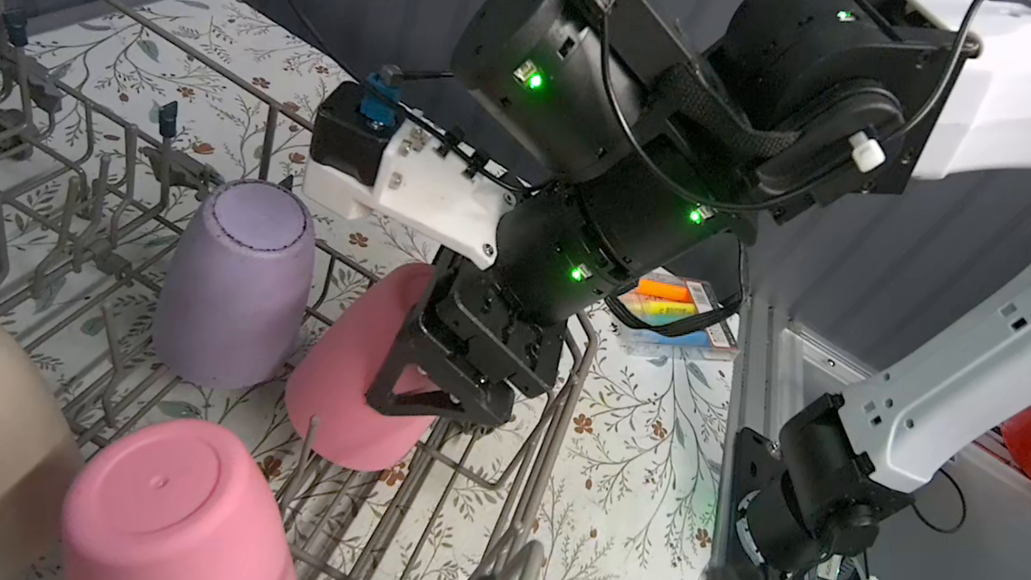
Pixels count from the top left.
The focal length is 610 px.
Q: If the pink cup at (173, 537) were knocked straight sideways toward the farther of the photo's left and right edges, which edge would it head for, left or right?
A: Right
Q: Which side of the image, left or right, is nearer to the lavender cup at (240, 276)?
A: Left
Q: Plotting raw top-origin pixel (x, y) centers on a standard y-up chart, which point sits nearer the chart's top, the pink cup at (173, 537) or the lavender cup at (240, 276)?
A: The pink cup
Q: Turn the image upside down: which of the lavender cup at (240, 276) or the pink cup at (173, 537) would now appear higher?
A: The pink cup
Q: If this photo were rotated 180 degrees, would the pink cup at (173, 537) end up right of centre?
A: Yes
